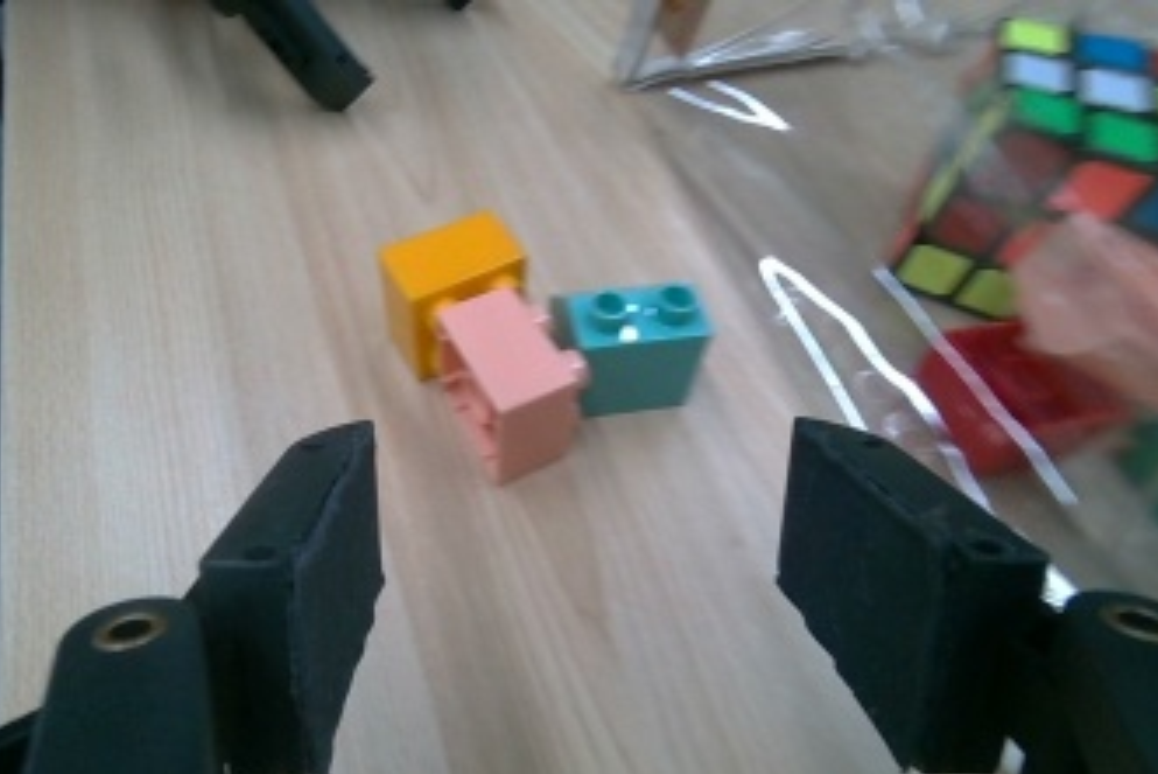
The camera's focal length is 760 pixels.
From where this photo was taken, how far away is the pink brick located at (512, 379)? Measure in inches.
6.4 inches.
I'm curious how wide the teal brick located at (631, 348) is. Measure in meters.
0.031 meters.
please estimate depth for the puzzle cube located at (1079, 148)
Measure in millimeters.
174 millimeters.
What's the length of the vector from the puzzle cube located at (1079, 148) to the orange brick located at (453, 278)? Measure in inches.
5.8 inches.
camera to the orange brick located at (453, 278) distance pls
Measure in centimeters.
17.8 centimeters.
